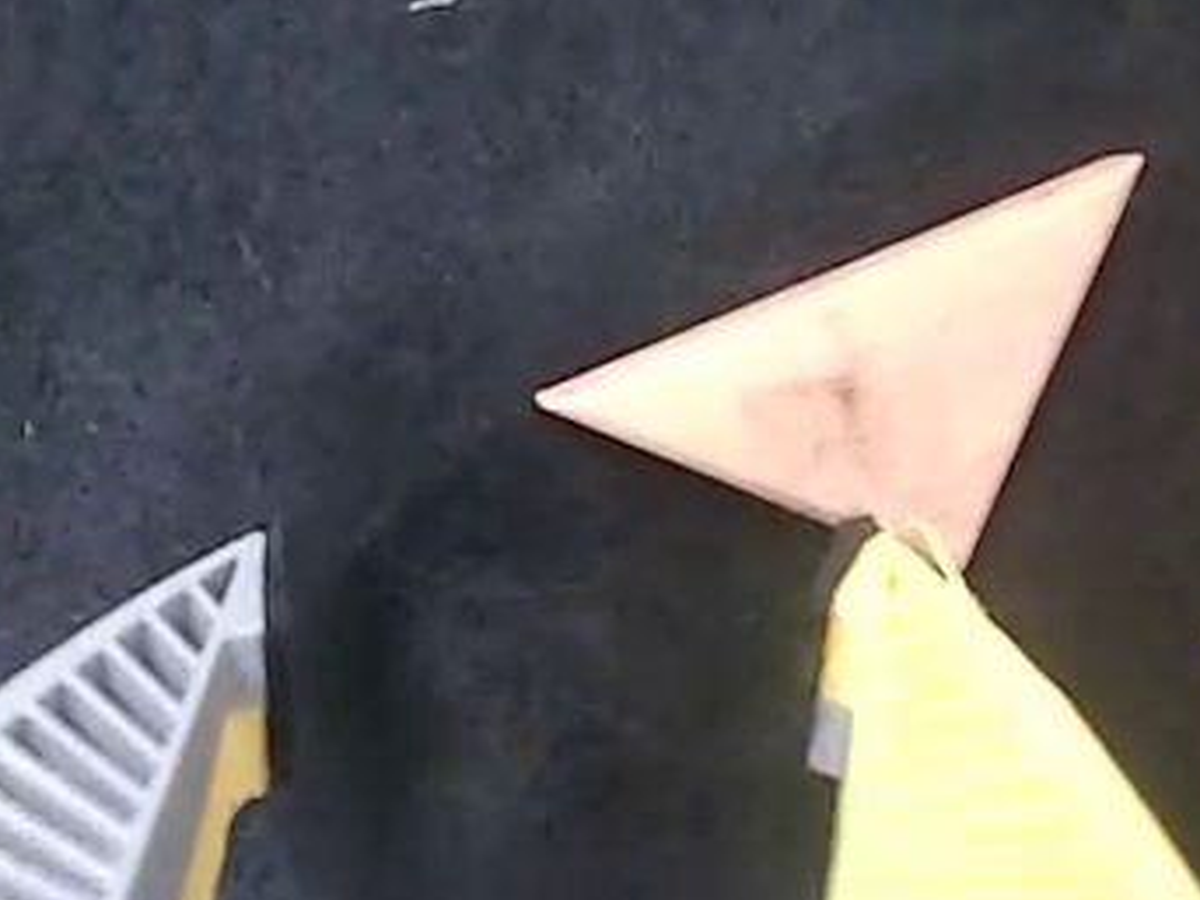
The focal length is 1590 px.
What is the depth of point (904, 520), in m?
0.12
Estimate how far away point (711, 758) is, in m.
0.13
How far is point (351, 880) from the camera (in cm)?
12.9
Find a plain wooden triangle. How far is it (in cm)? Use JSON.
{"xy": [862, 383], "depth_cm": 12.4}
